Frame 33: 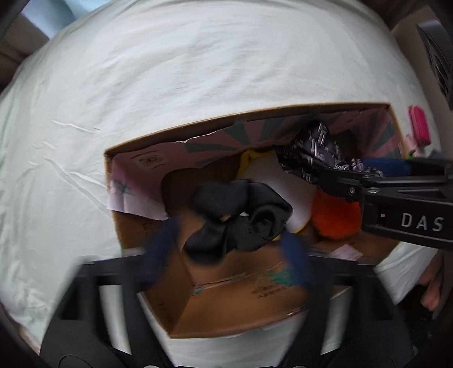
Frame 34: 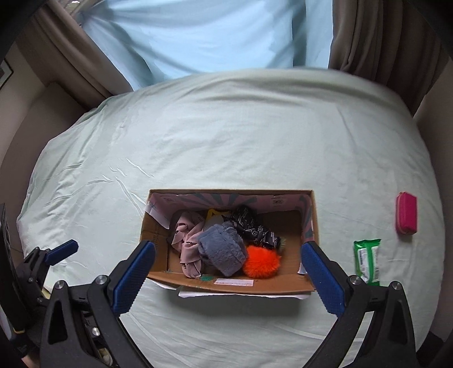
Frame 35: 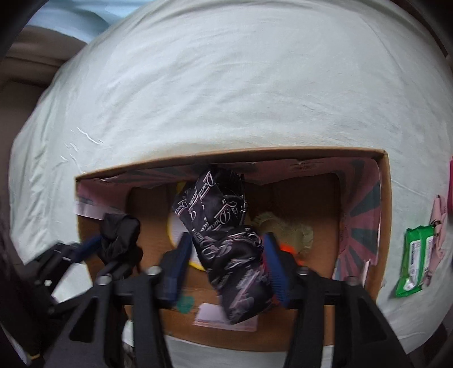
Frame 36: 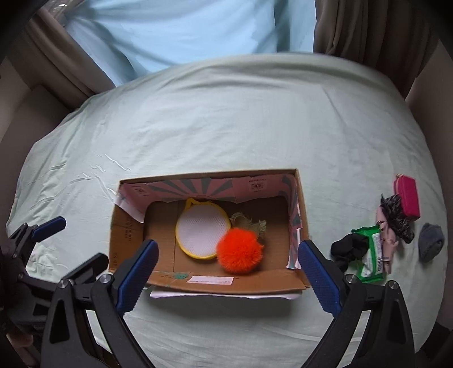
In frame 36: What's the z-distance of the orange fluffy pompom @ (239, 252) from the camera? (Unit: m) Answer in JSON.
{"estimate_m": 0.239}
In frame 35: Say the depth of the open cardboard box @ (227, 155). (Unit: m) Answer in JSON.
{"estimate_m": 0.104}
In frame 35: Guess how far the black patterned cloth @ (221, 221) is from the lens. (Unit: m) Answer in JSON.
{"estimate_m": 0.112}
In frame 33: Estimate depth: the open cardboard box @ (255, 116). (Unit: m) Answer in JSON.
{"estimate_m": 0.119}
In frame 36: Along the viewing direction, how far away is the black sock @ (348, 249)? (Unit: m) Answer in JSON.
{"estimate_m": 0.216}
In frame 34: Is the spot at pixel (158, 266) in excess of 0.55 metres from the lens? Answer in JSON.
{"estimate": false}
